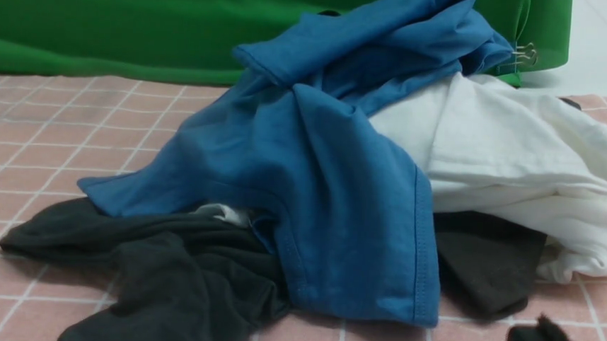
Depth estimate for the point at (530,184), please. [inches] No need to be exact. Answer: 15
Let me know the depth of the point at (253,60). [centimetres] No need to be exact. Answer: 42
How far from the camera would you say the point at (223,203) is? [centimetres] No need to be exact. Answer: 42
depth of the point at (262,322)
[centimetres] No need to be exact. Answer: 36
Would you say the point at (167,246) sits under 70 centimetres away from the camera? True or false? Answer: true
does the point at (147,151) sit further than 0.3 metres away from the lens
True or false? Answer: true
